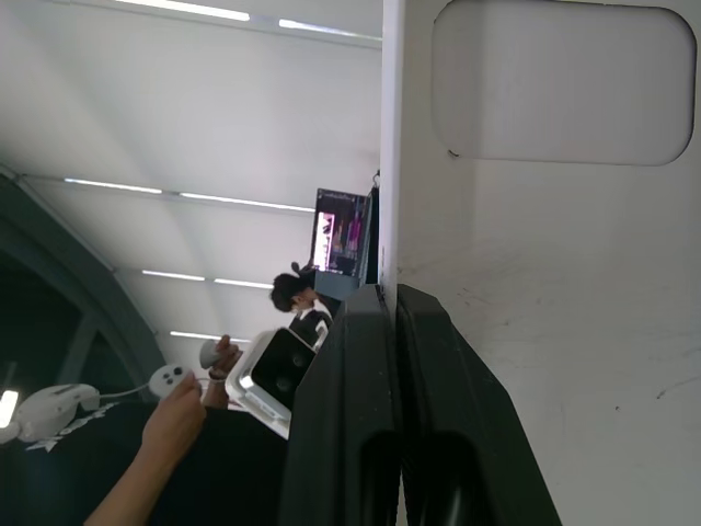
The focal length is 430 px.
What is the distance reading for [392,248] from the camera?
8.5 centimetres

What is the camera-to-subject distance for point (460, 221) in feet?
0.406

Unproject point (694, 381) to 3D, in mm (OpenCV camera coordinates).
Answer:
(105, 36, 128)

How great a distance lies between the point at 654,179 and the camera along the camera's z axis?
0.131 m

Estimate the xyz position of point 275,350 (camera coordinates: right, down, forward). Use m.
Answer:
(-0.041, 0.051, 0.253)

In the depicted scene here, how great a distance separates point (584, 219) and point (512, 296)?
33 millimetres

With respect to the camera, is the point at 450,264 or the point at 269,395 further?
the point at 269,395

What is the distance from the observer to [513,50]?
123 mm

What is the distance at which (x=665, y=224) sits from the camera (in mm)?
130

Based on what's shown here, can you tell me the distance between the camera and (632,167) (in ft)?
0.429

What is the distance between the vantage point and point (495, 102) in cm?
12.4

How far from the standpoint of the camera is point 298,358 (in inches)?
9.99

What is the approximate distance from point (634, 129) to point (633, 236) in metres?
0.033

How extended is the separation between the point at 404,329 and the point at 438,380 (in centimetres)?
1.3

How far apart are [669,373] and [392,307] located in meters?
0.101

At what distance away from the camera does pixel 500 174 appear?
0.125 metres

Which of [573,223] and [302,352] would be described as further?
[302,352]

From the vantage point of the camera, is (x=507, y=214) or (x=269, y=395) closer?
(x=507, y=214)

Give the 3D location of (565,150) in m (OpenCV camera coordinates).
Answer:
(0.066, -0.033, 0.128)

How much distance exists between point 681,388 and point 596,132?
0.081 meters
